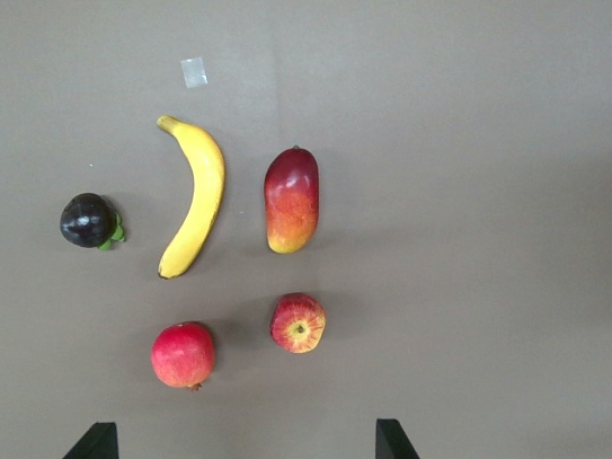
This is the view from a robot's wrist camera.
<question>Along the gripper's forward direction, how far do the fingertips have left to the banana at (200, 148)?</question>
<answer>0.339 metres in the pointing direction.</answer>
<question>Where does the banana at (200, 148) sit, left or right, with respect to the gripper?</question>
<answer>Left, I think.</answer>
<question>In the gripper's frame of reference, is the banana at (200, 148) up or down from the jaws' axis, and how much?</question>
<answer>It's 0.164 metres up in the gripper's frame.</answer>
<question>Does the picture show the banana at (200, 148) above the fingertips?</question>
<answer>Yes.</answer>
